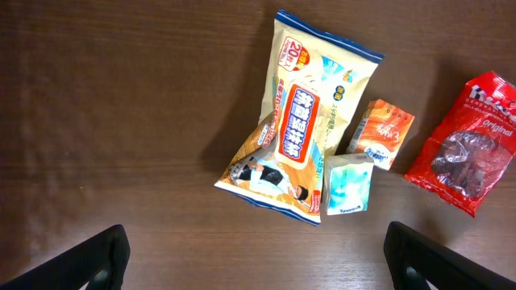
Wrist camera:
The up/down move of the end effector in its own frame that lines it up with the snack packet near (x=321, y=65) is 0.9 inches up.
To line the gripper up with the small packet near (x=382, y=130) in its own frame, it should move 5.9 inches right and 2.0 inches down.
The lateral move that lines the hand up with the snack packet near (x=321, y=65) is 2.9 inches right.
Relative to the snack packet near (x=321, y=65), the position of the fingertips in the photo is lower.
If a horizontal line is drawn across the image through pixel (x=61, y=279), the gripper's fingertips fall above it.
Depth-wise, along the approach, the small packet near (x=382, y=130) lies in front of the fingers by 8.8 inches.
